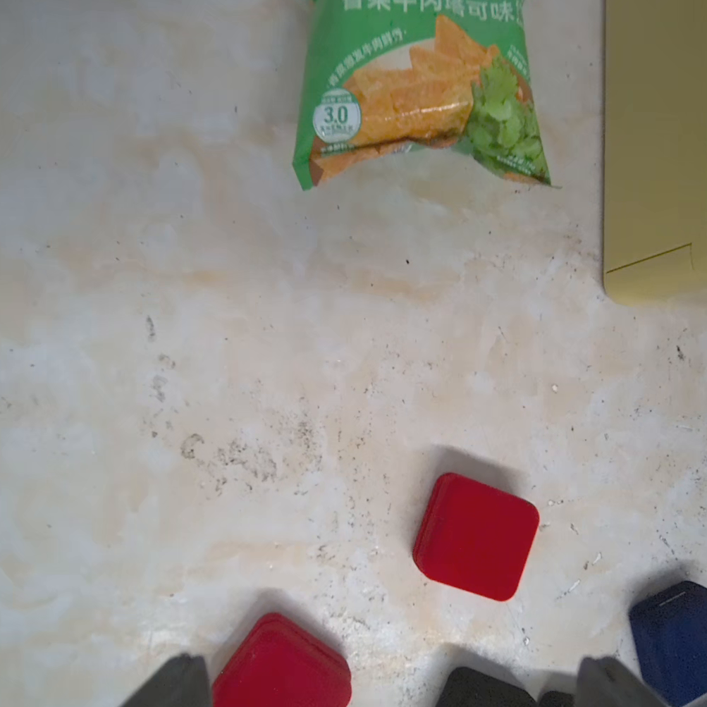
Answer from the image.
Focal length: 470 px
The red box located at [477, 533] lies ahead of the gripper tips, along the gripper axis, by 5 in.
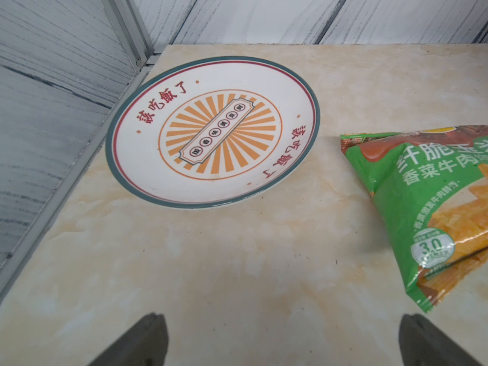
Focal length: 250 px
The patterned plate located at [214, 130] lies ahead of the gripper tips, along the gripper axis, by 7 in.
